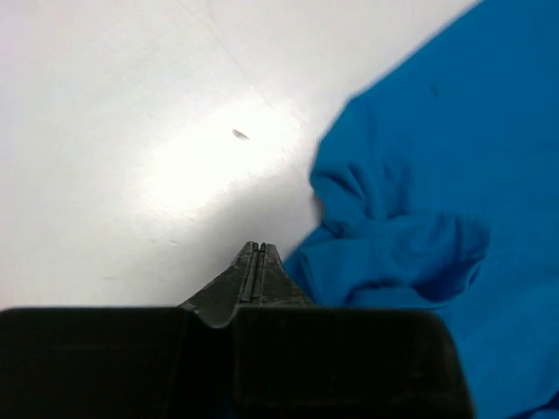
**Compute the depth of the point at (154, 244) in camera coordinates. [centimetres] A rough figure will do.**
The camera is 22cm from the point at (154, 244).

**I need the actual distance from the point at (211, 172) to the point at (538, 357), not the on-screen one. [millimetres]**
272mm

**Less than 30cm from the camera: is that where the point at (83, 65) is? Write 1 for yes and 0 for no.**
1

